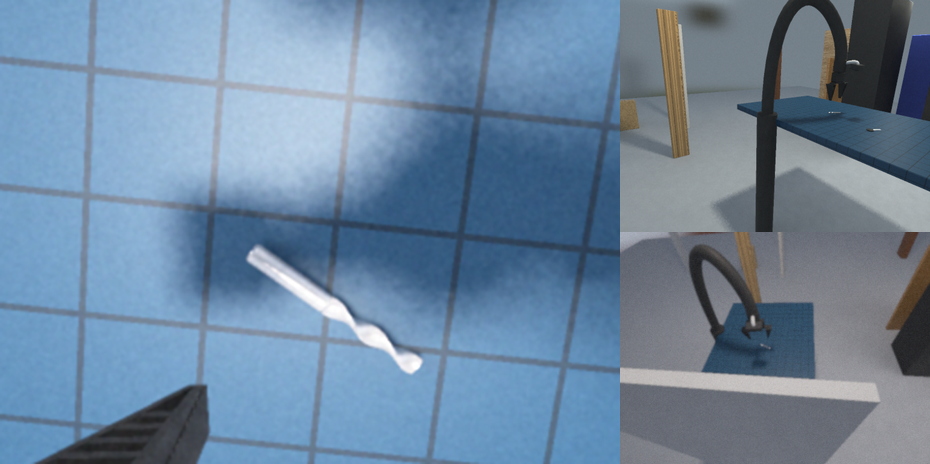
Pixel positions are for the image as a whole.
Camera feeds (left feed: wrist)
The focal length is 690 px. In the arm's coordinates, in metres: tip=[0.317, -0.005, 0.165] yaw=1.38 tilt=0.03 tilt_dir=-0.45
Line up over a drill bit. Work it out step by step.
Drill bit: at (327, 306)
Where the gripper would land: (398, 289)
Error right in the picture: about -0.023 m
Error up in the picture: about -0.003 m
Picture right, in the arm's axes = (cos(yaw), sin(yaw)) = (cos(1.38), sin(1.38)) = (0.190, 0.982)
Picture up, in the arm's axes = (-sin(yaw), cos(yaw)) = (-0.982, 0.190)
Move = error right * picture right + error up * picture up = -0.023 * (0.190, 0.982) + (-0.003) * (-0.982, 0.190) = (-0.001, -0.023) m
New position = tip + move = (0.317, -0.005) + (-0.001, -0.023) = (0.316, -0.028) m
Distance to move = sqrt((-0.001)^2 + (-0.023)^2) = 0.023 m
Lined up to begin with (within 0.02 m)? 0.023 >= 0.02, so no
